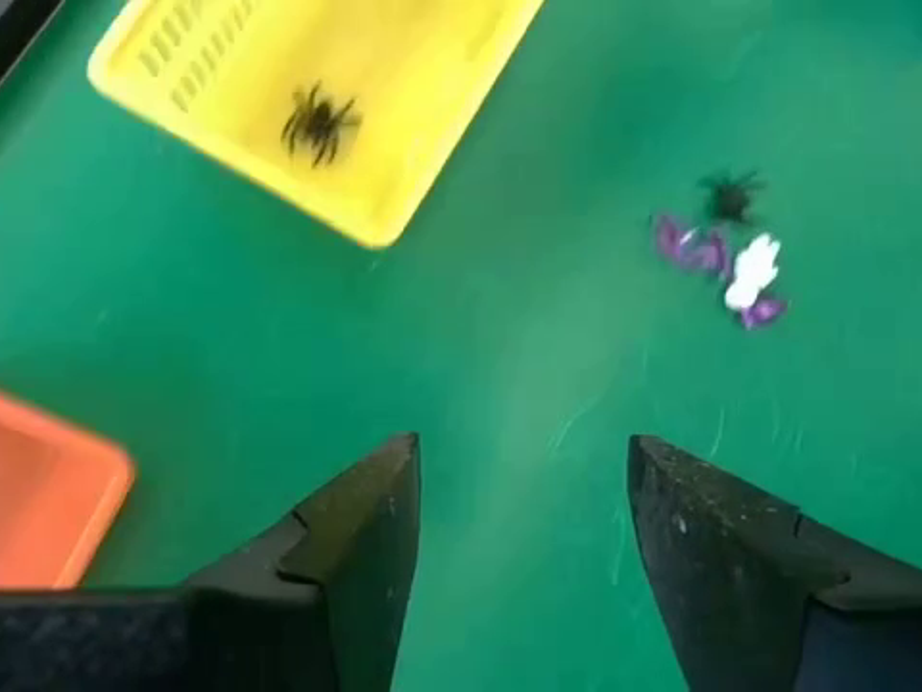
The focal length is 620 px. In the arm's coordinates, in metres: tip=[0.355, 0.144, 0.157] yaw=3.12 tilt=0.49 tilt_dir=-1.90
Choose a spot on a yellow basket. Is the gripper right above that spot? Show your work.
Yellow basket: at (210, 66)
Where the gripper would land: (434, 442)
Offset right in the image ≈ -0.092 m
Offset up in the image ≈ 0.149 m
Image right, in the arm's axes = (cos(yaw), sin(yaw)) = (cos(3.12), sin(3.12)) = (-1.000, 0.022)
Image up, in the arm's axes = (-sin(yaw), cos(yaw)) = (-0.022, -1.000)
Move = offset right · image right + offset up · image up = -0.092 · (-1.000, 0.022) + 0.149 · (-0.022, -1.000) = (0.089, -0.151) m
Goal = tip + move = (0.355, 0.144) + (0.089, -0.151) = (0.444, -0.007) m
Length of the move = √(0.089² + (-0.151)²) = 0.175 m
Lined up (within 0.02 m)? 0.175 ≥ 0.02, so no
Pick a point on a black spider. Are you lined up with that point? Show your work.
Black spider: at (314, 125)
Where the gripper would land: (434, 442)
Offset right in the image ≈ -0.052 m
Offset up in the image ≈ 0.132 m
Image right, in the arm's axes = (cos(yaw), sin(yaw)) = (cos(3.12), sin(3.12)) = (-1.000, 0.022)
Image up, in the arm's axes = (-sin(yaw), cos(yaw)) = (-0.022, -1.000)
Move = offset right · image right + offset up · image up = -0.052 · (-1.000, 0.022) + 0.132 · (-0.022, -1.000) = (0.049, -0.133) m
Goal = tip + move = (0.355, 0.144) + (0.049, -0.133) = (0.404, 0.011) m
Length of the move = √(0.049² + (-0.133)²) = 0.142 m
Lined up (within 0.02 m)? 0.142 ≥ 0.02, so no
